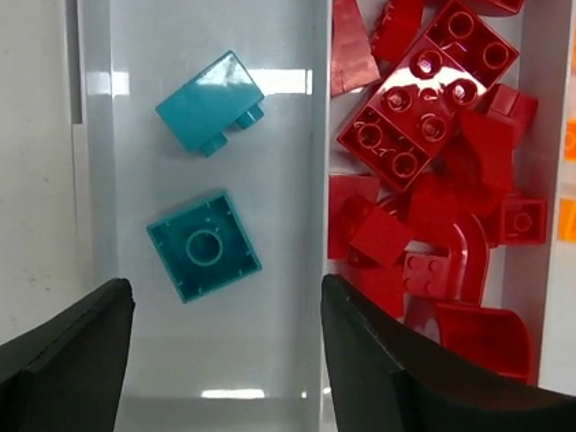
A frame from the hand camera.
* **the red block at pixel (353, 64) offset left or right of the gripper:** Right by 44 mm.
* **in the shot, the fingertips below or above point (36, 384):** Above.
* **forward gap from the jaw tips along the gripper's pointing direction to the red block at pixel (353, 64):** 83 mm.
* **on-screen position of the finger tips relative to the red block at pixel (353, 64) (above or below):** Below.
